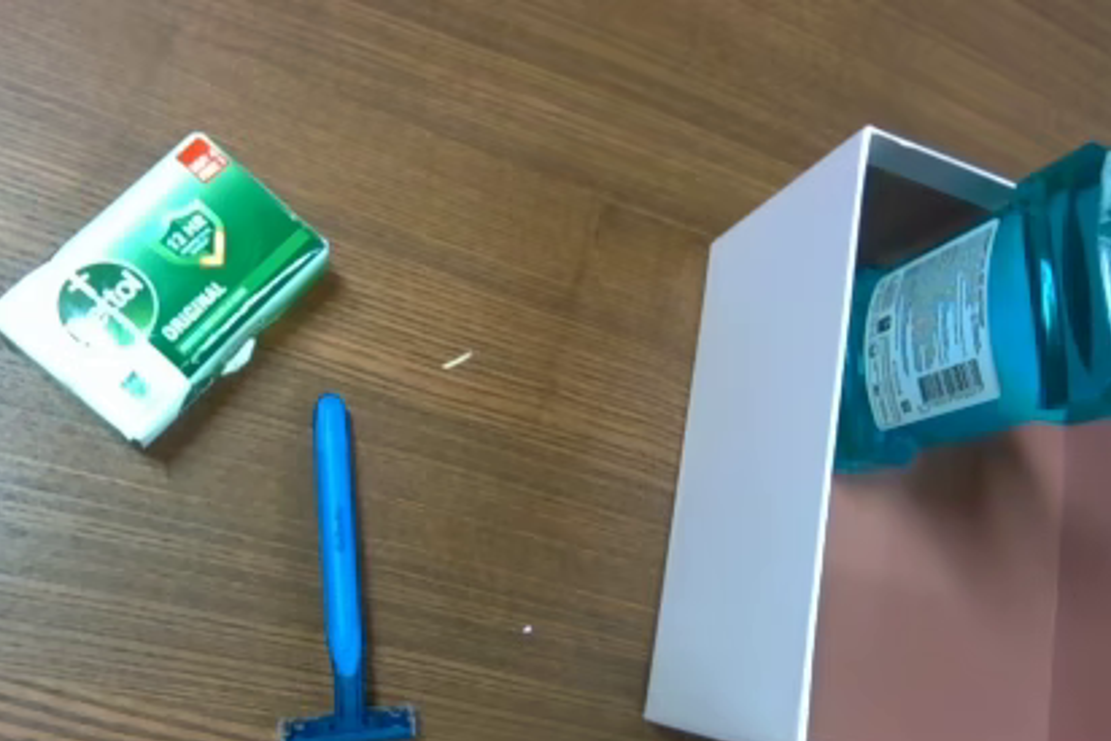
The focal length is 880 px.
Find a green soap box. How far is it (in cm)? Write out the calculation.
Pixel: (138, 313)
Edges: (63, 382), (276, 198)
Span in pixels = sqrt((276 - 63)**2 + (382 - 198)**2) = 281 px
True span ~ 8.5 cm
Distance from the camera = focal length * true span / span in pixels = 880 * 8.5 / 281 = 26.6 cm
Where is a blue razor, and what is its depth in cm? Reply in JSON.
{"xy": [359, 726], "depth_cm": 27.7}
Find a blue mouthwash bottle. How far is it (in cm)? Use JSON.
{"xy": [1017, 327], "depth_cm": 25.6}
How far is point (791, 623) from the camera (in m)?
0.242
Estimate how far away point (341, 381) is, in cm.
30.0
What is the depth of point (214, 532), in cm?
28.1
